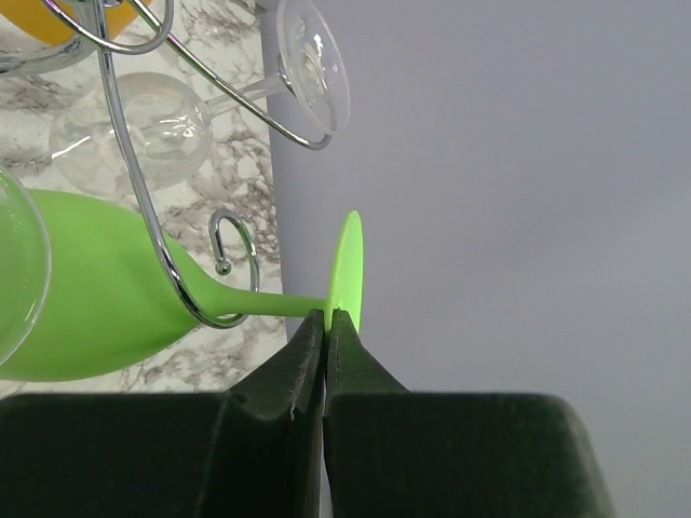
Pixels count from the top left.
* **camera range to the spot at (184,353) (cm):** 56.0
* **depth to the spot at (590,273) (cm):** 59.7
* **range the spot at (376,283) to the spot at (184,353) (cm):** 33.5
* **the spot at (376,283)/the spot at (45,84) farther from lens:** spot at (376,283)
